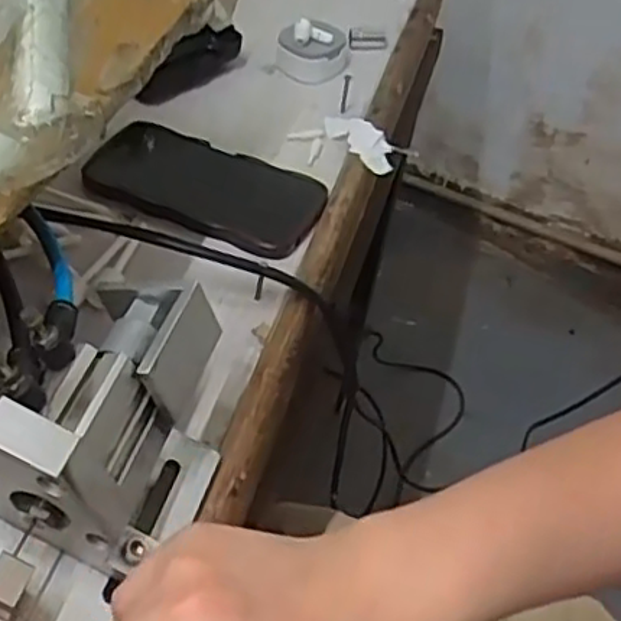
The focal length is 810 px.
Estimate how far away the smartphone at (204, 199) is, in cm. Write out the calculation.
Edge pixels: (95, 152), (314, 227)
Real size parallel to the image plane ≈ 16.5 cm
Size in the image = √((314 − 95)² + (227 − 152)²) = 231 px
Distance = focal length × real size / size in the image = 810 × 16.5 / 231 = 57.9 cm
